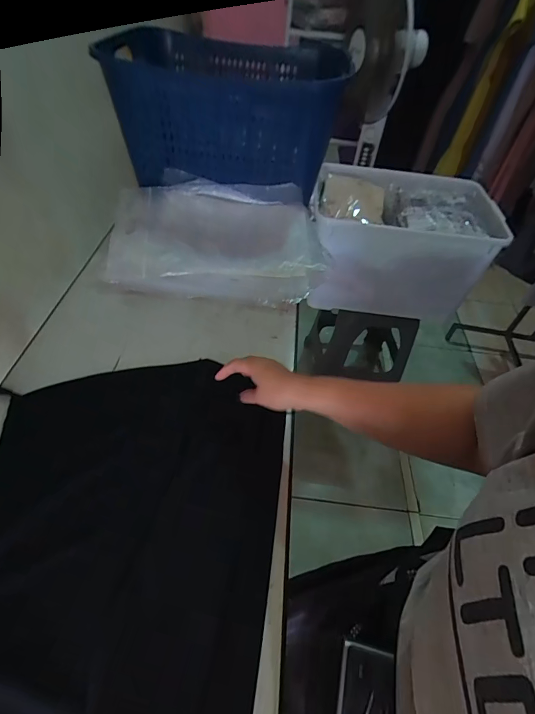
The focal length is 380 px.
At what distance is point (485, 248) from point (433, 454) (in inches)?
31.51

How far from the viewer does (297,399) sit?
46.8cm

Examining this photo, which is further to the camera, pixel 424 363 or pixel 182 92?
pixel 424 363

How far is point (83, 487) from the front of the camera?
1.462 ft

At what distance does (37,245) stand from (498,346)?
1.967 metres

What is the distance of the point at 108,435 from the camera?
48.5 cm

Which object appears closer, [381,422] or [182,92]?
[381,422]

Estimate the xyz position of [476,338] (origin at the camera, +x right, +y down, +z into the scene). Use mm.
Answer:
(984, -86, 1778)

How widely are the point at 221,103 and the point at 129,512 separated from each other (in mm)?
775

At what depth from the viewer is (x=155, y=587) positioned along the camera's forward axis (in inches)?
17.13

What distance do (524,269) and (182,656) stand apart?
156.2 cm

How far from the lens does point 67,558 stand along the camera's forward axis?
0.428 m

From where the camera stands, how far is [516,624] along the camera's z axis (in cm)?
18.0

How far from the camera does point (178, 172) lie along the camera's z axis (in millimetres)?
851

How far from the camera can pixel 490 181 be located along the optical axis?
2.098 meters

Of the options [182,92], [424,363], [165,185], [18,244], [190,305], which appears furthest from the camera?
[424,363]

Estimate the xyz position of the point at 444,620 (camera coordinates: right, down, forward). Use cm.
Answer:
(10.5, 15.6, 22.3)

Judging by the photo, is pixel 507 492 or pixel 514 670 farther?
pixel 507 492

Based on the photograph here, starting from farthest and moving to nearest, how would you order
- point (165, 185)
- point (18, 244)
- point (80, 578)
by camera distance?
point (18, 244)
point (165, 185)
point (80, 578)

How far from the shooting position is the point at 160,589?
435 millimetres

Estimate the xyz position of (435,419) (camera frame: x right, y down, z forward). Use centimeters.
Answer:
(18.2, 6.7, 40.8)

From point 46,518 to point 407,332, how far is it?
1.150 meters

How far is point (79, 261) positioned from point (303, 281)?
0.929m
